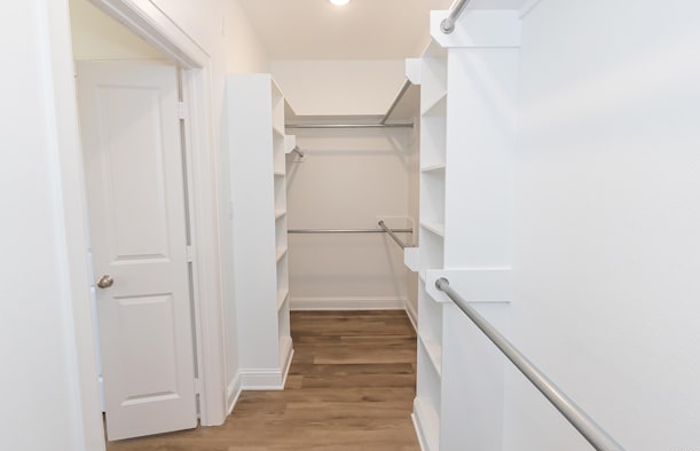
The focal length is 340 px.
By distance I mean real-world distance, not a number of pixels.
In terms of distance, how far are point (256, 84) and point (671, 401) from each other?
2.36m

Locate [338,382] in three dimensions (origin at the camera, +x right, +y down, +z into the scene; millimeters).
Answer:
(-85, 1148, 2511)

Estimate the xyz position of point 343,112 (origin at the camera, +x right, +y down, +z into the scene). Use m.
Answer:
(-0.08, -1.20, 3.64)

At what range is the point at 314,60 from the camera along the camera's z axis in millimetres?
3637

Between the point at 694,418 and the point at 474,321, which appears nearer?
the point at 694,418

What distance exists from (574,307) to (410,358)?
1970 millimetres

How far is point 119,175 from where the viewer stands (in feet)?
5.86

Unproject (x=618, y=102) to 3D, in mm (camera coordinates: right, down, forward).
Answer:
(707, -325, 912)

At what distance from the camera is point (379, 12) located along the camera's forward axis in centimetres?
262

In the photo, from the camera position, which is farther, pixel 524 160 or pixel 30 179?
pixel 524 160

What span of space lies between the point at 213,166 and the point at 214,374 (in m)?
1.22

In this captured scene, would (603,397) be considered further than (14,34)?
Yes

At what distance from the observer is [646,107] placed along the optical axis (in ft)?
2.72

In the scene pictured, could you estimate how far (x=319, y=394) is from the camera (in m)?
2.37

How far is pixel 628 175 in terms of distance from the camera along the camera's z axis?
2.91ft

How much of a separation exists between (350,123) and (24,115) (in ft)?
10.6

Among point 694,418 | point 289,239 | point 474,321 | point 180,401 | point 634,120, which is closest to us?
point 694,418

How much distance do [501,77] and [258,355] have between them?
223cm

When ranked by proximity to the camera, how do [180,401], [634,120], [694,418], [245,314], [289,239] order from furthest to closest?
1. [289,239]
2. [245,314]
3. [180,401]
4. [634,120]
5. [694,418]

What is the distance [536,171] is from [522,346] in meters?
0.72

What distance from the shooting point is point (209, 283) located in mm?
1976

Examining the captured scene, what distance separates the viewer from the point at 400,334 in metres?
3.33

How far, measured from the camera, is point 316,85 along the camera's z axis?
12.0 ft
